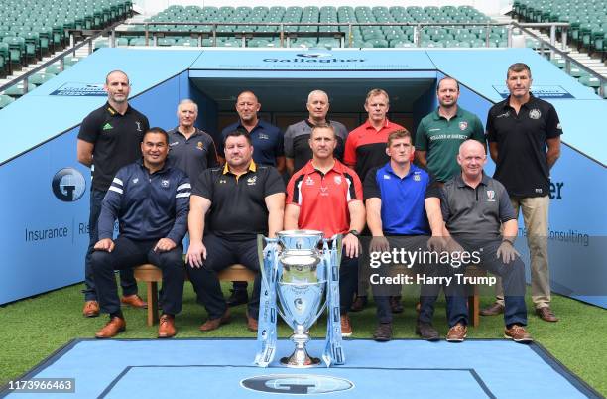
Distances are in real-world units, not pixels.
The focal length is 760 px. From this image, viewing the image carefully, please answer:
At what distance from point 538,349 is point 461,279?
0.63m

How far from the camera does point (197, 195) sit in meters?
5.22

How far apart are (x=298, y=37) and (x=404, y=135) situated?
7600mm

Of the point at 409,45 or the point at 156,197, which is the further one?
the point at 409,45

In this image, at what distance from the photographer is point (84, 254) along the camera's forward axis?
7164 mm

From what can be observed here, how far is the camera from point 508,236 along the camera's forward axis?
500cm

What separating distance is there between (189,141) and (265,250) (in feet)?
6.26

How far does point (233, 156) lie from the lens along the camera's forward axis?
5180mm

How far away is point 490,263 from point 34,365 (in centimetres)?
280

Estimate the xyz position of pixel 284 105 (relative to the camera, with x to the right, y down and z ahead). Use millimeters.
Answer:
(-274, -1329, 10820)

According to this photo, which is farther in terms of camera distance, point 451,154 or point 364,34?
point 364,34

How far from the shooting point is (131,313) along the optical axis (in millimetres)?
5816

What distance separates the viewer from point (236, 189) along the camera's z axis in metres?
5.27

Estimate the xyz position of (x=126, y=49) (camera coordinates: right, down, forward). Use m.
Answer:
(-2.17, -1.84, 9.35)

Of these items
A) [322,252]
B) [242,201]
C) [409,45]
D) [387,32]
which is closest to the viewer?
[322,252]

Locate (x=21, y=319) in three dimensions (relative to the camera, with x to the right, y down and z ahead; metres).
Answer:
(-2.05, 0.87, 5.53)

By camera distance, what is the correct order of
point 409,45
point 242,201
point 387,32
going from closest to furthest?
point 242,201, point 409,45, point 387,32

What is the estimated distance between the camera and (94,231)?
5.66 meters

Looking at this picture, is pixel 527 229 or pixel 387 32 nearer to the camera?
pixel 527 229

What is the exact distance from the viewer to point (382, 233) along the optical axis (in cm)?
510

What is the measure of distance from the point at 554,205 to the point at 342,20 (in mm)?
12786

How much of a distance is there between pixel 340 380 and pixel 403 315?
1.91 m

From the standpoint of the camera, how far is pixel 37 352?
4570mm
